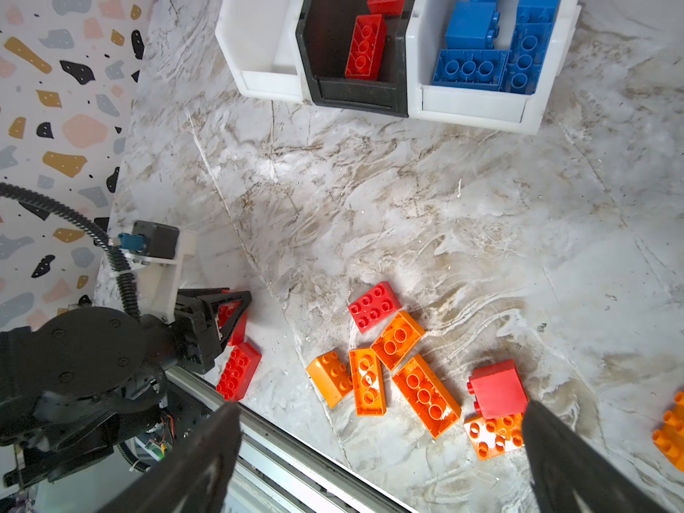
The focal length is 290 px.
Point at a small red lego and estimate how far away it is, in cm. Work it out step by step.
Pixel: (369, 25)
Edge pixels: (351, 43), (383, 50)
Size in the image = √((383 − 351)² + (50 − 43)²) = 33 px
Physical size ≈ 3.8 cm
Depth = focal length × physical size / size in the image = 290 × 3.8 / 33 = 33.4 cm
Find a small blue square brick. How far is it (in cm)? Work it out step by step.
Pixel: (472, 30)
Edge pixels: (449, 25), (498, 25)
Size in the image = 498 − 449 = 49 px
Physical size ≈ 4.5 cm
Depth = focal length × physical size / size in the image = 290 × 4.5 / 49 = 26.6 cm
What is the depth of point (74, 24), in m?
0.49
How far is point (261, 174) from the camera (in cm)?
39.7
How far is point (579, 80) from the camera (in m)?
0.26
